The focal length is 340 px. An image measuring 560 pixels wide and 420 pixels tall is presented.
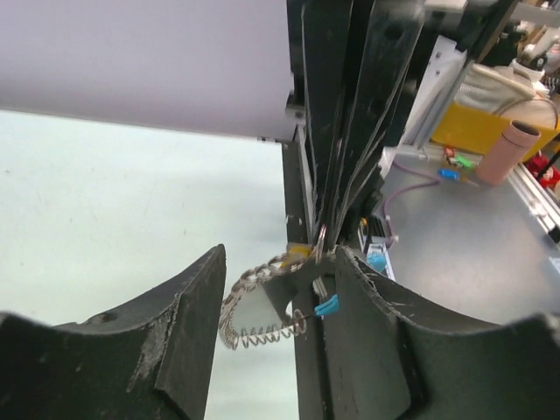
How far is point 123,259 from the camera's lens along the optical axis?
1.586 feet

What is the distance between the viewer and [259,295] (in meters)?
0.211

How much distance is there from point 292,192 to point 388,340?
575mm

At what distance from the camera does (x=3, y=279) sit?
0.432 meters

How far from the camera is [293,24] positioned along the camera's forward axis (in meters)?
0.167

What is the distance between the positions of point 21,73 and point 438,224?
87.6 centimetres

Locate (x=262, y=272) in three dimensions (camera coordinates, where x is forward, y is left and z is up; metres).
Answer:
(0.202, 0.012, -0.035)

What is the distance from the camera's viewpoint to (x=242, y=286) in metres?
0.209

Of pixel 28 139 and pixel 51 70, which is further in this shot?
pixel 51 70

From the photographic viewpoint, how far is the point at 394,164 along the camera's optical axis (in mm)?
772

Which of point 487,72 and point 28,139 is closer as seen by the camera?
point 28,139

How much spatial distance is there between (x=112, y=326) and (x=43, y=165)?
0.647 metres

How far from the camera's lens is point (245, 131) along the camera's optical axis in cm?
80.8

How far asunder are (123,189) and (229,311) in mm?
439

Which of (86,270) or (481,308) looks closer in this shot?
(86,270)

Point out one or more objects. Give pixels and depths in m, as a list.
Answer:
- pink cylinder (512, 150): 0.723 m
- keys (297, 284): 0.202 m

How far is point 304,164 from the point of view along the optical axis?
2.326 ft

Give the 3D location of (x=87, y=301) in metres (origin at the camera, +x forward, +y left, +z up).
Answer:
(0.433, 0.249, -0.113)
